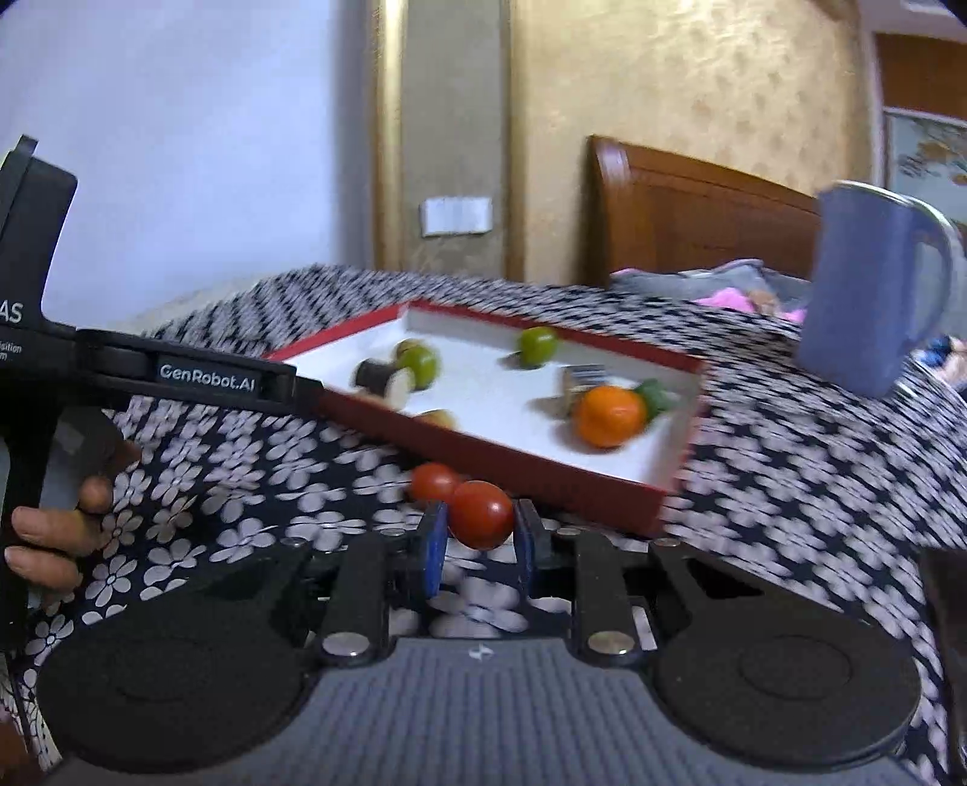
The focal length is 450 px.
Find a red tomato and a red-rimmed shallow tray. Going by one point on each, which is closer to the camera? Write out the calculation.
Red tomato: pixel (482, 513), depth ~ 13.3 cm
Red-rimmed shallow tray: pixel (532, 469), depth ~ 23.1 cm
Comparison: 13.3 < 23.1
Closer: red tomato
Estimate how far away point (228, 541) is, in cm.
19.9
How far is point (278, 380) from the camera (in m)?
0.158
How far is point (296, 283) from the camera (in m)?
0.755
